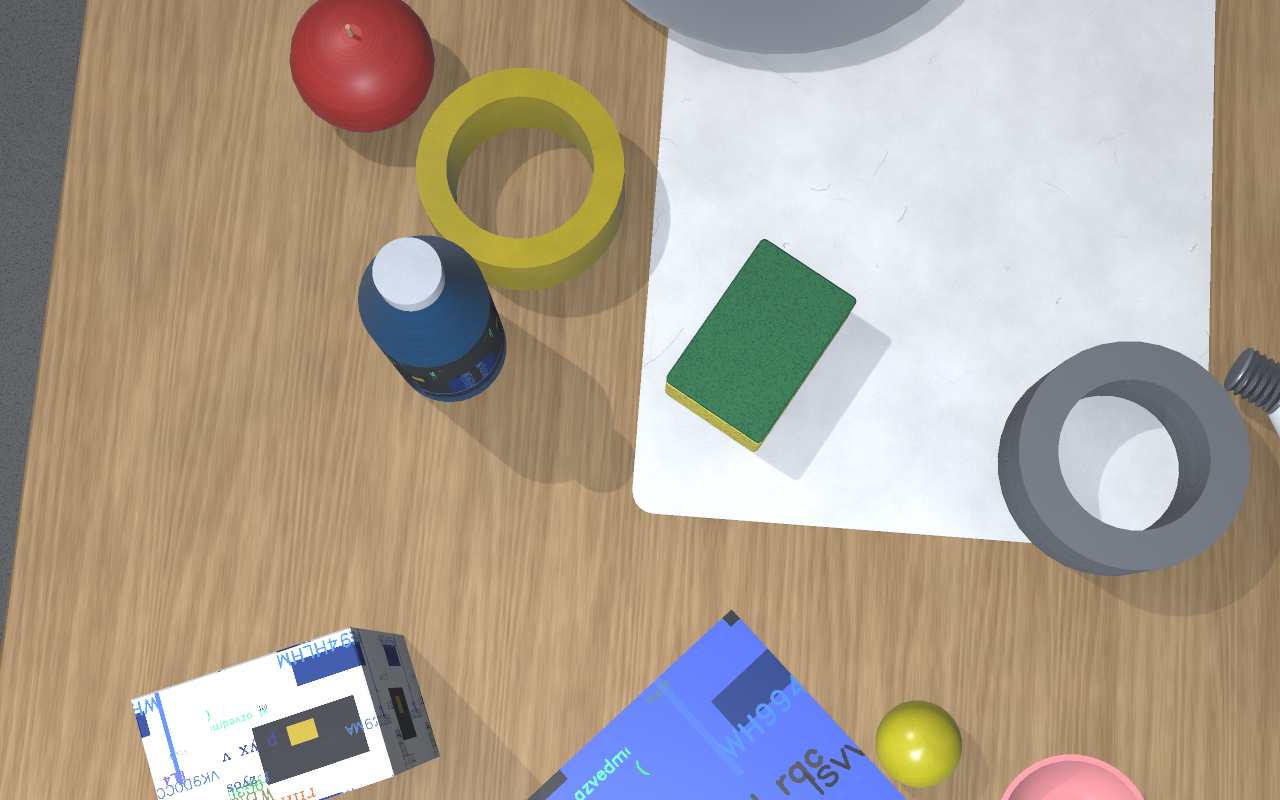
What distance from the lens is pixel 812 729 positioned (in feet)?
2.669

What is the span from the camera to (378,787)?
0.818m

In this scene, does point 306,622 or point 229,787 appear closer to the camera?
point 229,787

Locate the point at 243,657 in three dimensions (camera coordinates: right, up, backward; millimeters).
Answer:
(-205, -133, -829)

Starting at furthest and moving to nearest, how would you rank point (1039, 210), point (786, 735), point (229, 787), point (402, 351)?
point (1039, 210) > point (786, 735) > point (402, 351) > point (229, 787)

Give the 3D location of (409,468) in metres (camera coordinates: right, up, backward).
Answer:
(-0.122, -0.036, -0.845)

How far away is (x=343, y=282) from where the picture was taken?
86.2 centimetres

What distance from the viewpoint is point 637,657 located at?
829mm

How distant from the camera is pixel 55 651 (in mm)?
829

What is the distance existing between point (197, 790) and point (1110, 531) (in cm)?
44.6

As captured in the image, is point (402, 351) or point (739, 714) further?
point (739, 714)

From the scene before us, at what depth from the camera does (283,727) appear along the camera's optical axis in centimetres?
66.8

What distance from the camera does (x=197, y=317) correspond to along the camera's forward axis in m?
0.859

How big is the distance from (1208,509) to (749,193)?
0.944ft

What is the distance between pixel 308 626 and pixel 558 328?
0.204 meters

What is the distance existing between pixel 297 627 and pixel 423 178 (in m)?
0.241

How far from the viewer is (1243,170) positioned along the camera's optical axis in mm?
873
